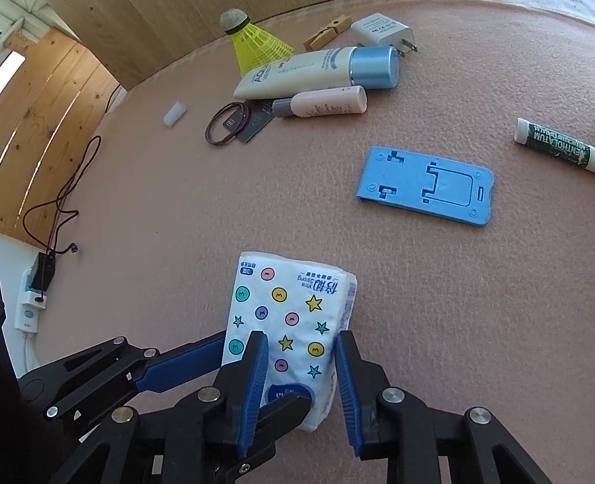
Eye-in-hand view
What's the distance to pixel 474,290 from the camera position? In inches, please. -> Roughly 4.8 inches.
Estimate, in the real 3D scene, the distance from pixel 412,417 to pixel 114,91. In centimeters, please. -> Roughly 69.3 centimeters.
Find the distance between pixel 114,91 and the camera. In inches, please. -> Roughly 18.4 inches.
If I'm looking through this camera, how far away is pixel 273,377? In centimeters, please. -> Roughly 11.4 centimeters.
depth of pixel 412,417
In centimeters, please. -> Roughly 6.2 centimeters.
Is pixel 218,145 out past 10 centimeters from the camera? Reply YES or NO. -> YES.
